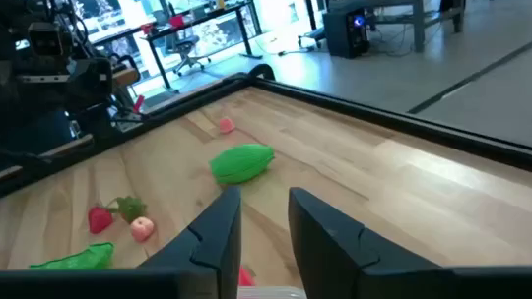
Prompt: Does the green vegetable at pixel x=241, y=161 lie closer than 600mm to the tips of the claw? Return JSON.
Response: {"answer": true}

